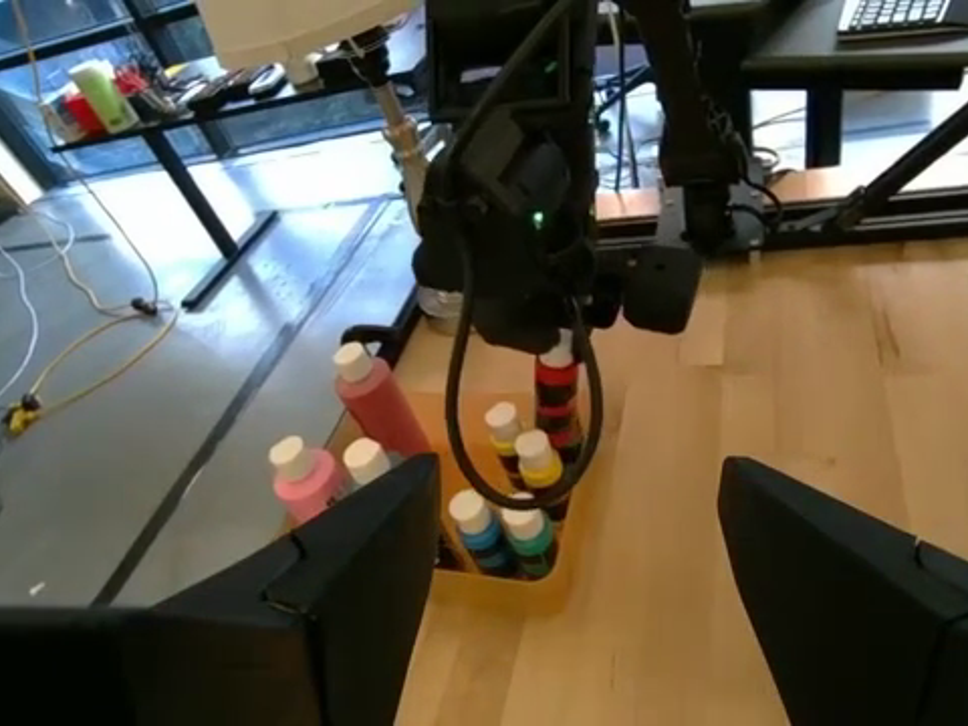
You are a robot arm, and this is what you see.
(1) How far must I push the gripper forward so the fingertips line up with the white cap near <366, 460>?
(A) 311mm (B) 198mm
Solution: A
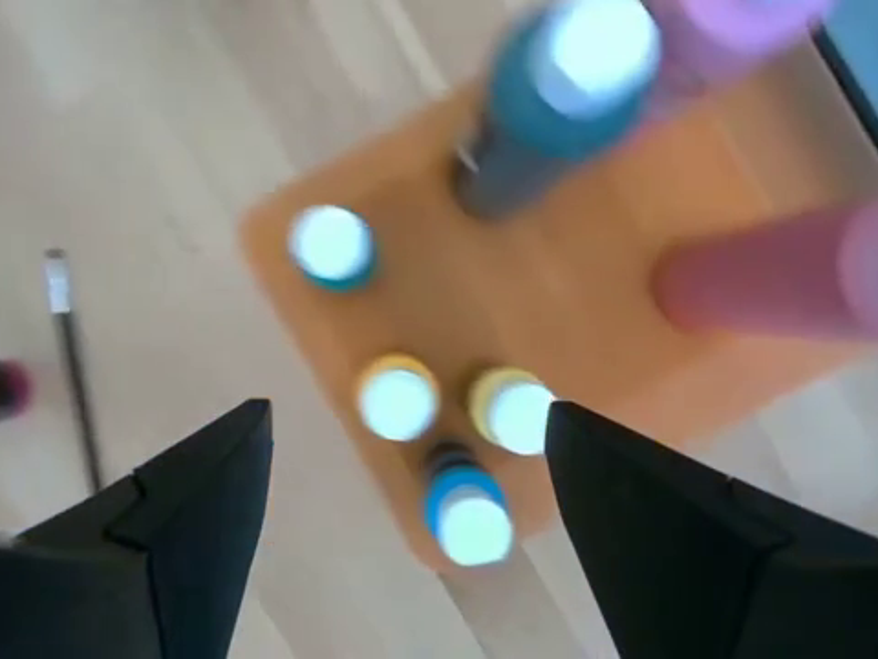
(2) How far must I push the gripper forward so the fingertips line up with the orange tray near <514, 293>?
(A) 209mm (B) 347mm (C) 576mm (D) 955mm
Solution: A
